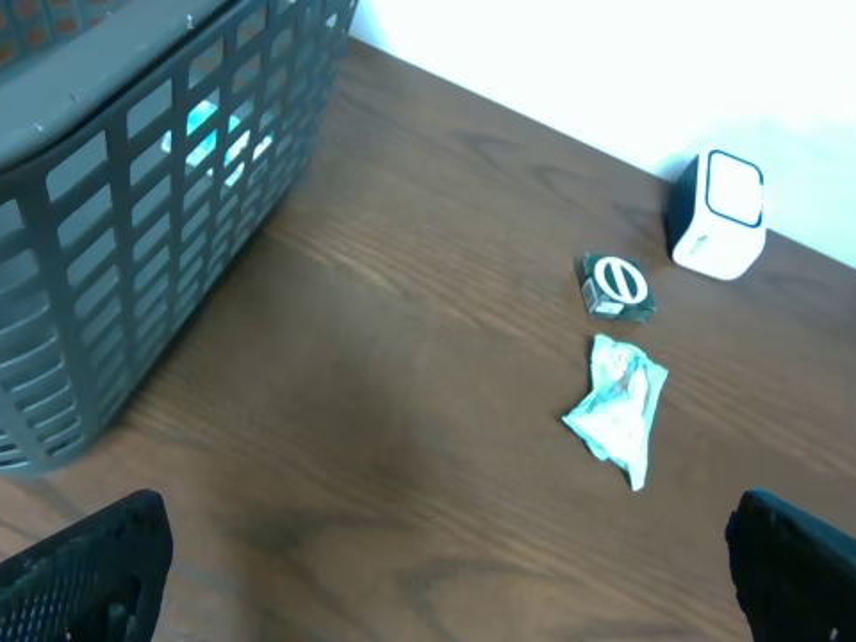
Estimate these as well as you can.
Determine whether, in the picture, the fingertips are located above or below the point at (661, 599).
above
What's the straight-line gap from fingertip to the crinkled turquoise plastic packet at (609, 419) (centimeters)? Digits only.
37.3
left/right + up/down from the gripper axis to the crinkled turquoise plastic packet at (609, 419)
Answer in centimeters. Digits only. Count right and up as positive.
[12.5, -19.0]
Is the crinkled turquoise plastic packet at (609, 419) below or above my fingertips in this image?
above
